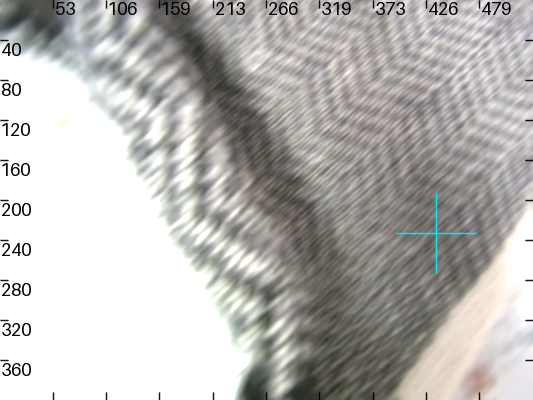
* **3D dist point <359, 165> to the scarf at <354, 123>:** 2.1 cm
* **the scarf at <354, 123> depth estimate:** 13.6 cm
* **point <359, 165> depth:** 13.4 cm
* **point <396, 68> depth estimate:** 14.2 cm
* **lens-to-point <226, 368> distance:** 12.9 cm
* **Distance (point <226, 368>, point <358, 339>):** 6.5 cm
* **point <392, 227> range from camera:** 13.2 cm
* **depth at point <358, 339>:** 12.8 cm
